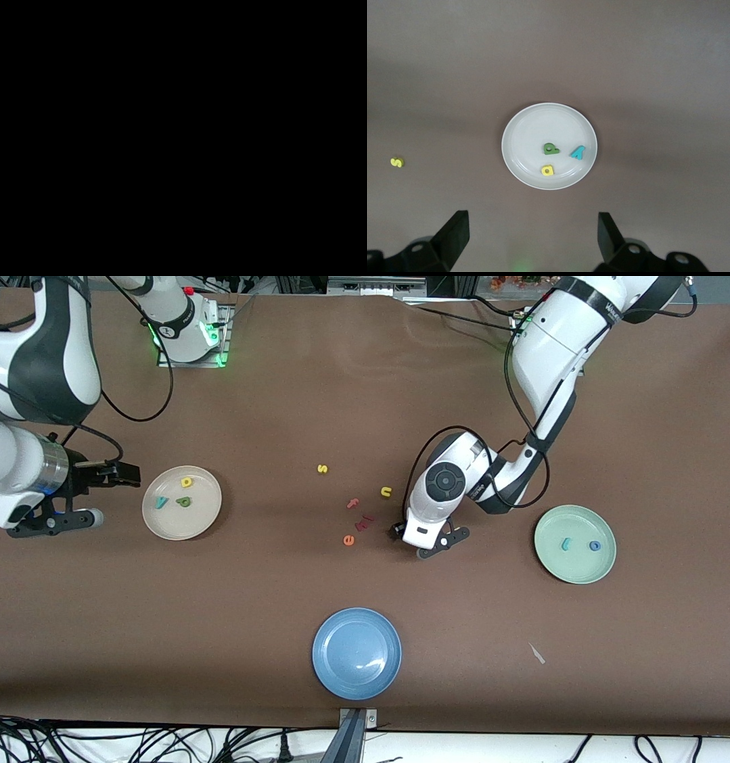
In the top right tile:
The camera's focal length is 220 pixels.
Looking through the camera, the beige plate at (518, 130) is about 45.9 cm away.
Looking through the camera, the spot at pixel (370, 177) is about 52.6 cm away.
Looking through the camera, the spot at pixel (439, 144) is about 48.7 cm away.
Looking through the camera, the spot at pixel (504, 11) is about 38.9 cm away.
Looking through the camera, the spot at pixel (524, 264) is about 60.7 cm away.
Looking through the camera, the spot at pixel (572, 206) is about 53.2 cm away.
